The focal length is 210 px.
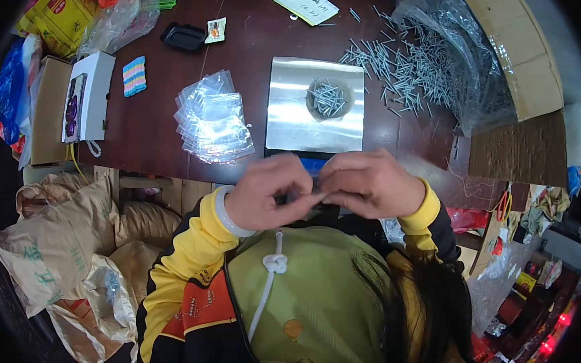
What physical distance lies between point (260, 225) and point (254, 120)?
0.21 metres

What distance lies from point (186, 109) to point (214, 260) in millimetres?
279

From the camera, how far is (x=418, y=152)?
375 millimetres

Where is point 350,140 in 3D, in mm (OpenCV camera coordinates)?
(100, -69, 330)

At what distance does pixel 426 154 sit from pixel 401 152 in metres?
0.07

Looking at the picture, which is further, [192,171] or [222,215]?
[192,171]

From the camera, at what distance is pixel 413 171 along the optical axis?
1.255 feet

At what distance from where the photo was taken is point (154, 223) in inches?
25.22

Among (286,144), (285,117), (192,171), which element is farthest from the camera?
(285,117)

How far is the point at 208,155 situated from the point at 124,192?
67.7cm

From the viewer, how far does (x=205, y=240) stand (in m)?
0.23

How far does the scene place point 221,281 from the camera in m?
0.20

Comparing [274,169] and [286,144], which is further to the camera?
[286,144]

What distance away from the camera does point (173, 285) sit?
24.6 cm

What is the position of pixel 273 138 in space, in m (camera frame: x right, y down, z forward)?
(-0.028, -0.068, 0.323)

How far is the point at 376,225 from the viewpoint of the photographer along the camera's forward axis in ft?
1.51

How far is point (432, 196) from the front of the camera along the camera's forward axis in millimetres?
209

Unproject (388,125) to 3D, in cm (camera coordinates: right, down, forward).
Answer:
(19.4, -11.0, 36.6)

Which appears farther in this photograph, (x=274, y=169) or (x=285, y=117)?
(x=285, y=117)

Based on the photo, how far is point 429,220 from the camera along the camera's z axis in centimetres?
20.9

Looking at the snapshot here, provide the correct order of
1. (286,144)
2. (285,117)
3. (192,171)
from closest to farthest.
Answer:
(286,144) < (192,171) < (285,117)

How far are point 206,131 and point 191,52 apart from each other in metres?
0.18

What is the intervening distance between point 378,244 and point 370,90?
34.9cm
